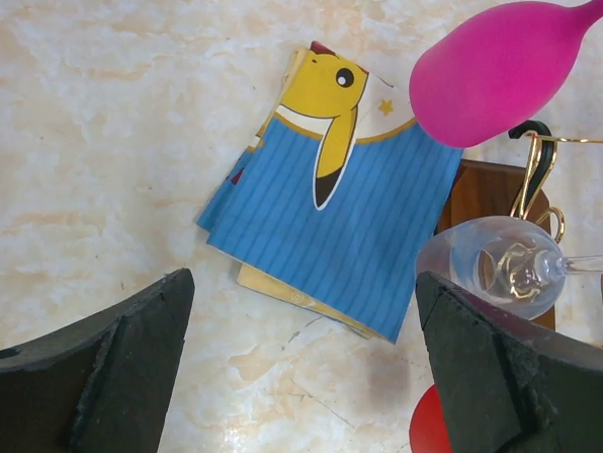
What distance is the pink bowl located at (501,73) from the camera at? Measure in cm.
Its depth is about 23.2cm.
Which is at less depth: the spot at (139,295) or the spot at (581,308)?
Looks like the spot at (139,295).
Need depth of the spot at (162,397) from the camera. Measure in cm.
Maybe 12.0cm.
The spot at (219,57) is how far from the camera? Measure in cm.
Somewhere near 39.9cm.
